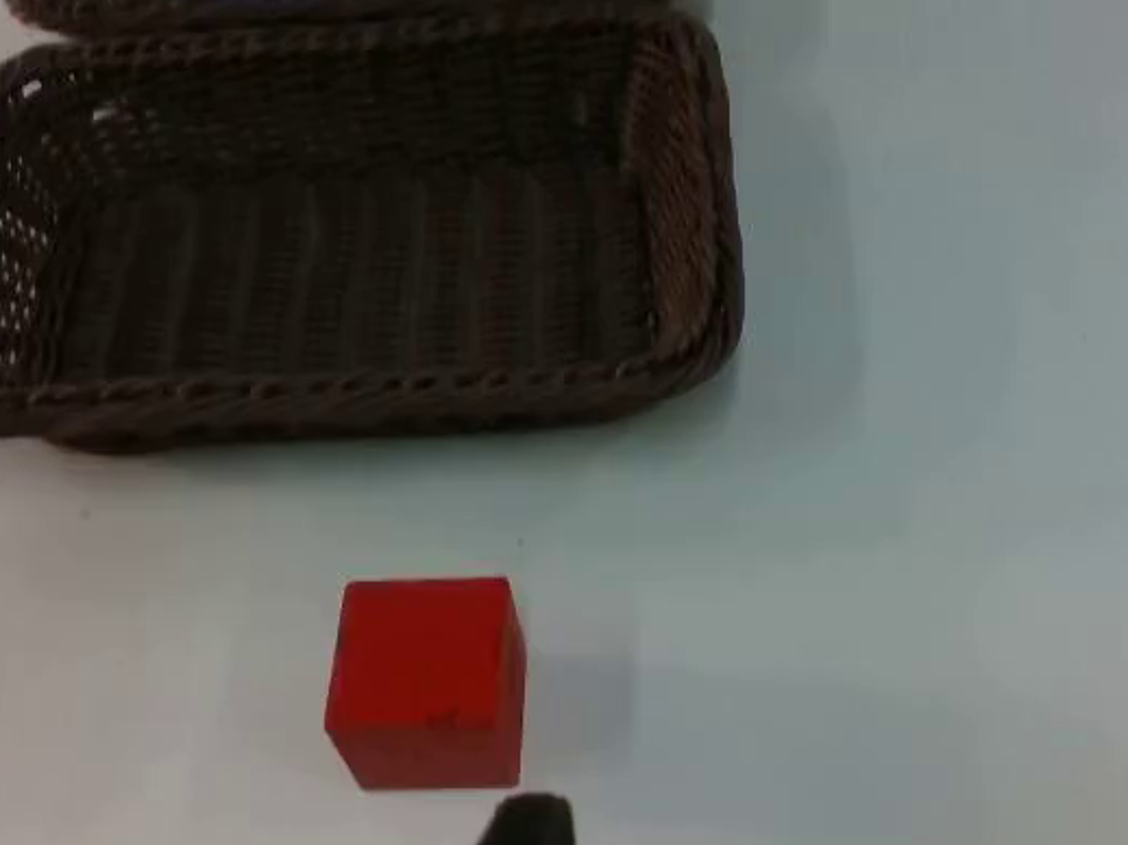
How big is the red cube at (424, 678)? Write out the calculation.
Real size: about 6.2 cm
Opposite edges: (423, 583), (427, 788)
Apparent size = sqrt((427 - 423)^2 + (788 - 583)^2) = 205 px
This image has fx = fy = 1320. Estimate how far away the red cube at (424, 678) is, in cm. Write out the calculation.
Distance = focal length * real size / apparent size = 1320 * 6.2 / 205 = 39.9 cm
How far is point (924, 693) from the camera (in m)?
0.413
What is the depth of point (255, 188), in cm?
54.4
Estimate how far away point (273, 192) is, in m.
0.542
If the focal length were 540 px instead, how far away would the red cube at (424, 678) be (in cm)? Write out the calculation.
Distance = focal length * real size / apparent size = 540 * 6.2 / 205 = 16.3 cm
